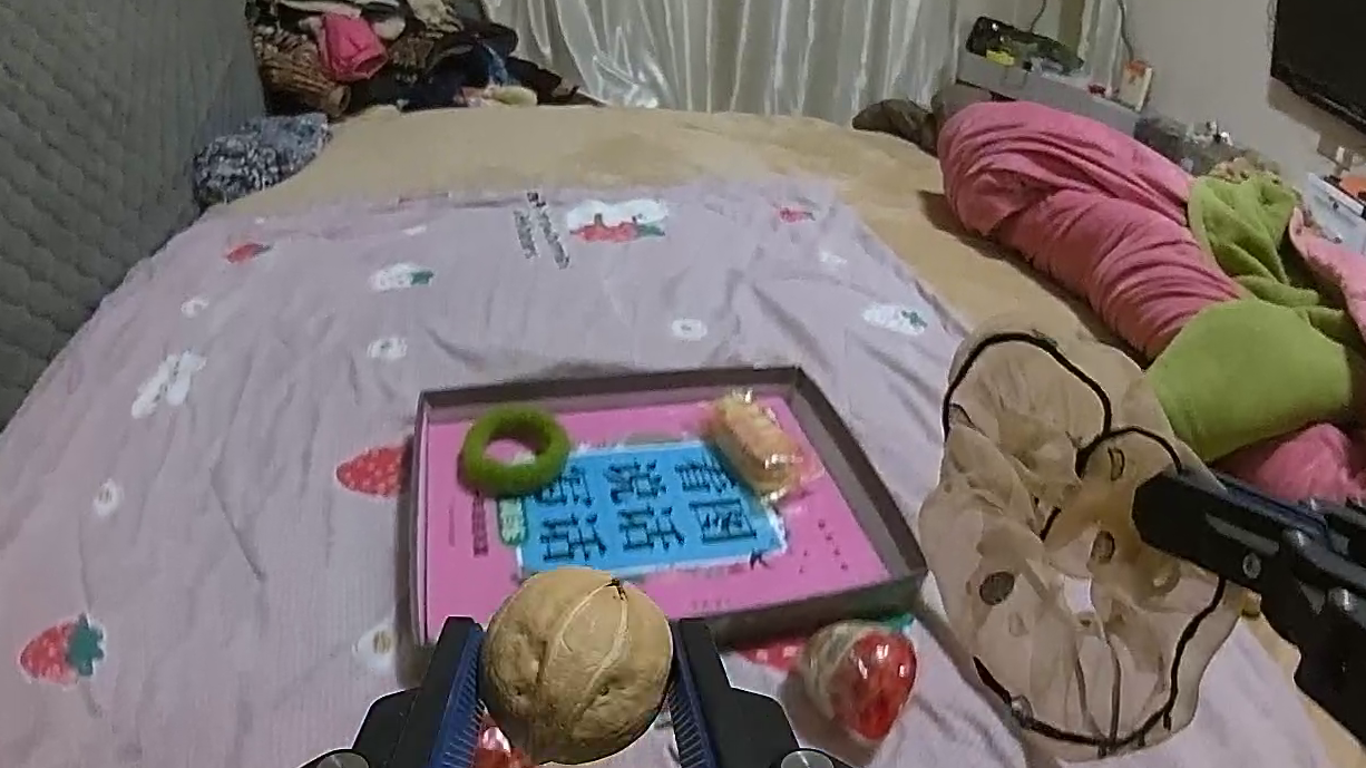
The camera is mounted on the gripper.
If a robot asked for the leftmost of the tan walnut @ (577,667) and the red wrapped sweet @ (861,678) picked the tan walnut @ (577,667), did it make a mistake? No
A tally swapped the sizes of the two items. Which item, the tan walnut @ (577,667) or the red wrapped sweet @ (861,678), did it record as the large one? The tan walnut
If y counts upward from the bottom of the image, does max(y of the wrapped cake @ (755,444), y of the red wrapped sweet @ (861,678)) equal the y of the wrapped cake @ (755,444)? Yes
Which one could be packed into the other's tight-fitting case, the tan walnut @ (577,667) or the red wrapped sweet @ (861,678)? The tan walnut
